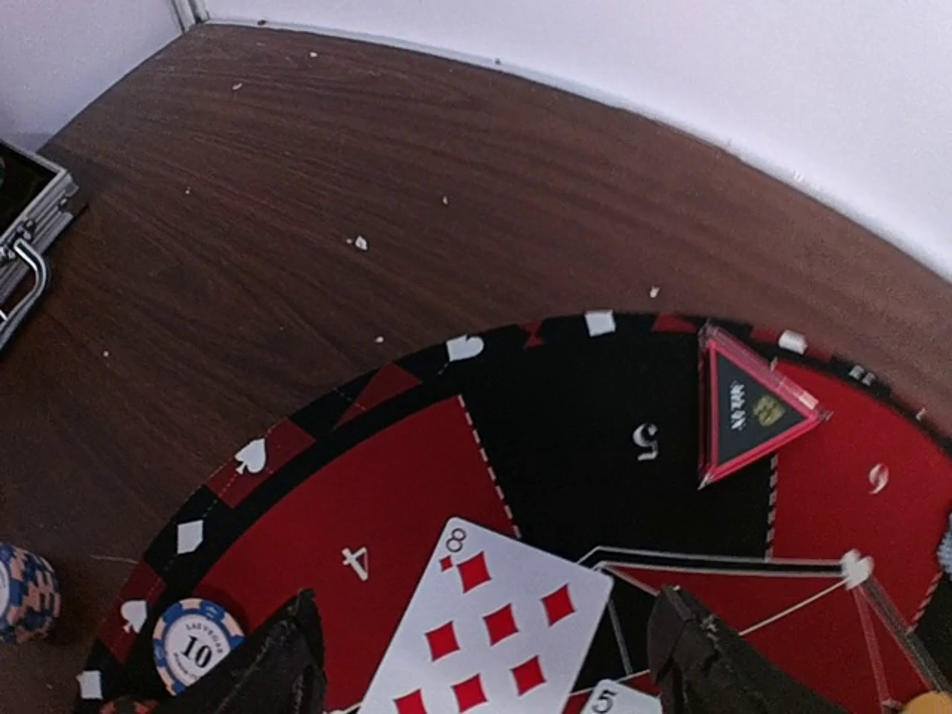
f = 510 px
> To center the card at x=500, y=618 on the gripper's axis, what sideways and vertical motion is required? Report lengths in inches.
Right: 0.2in, down: 2.2in.
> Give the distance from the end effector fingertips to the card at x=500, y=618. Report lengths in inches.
Around 2.7in.
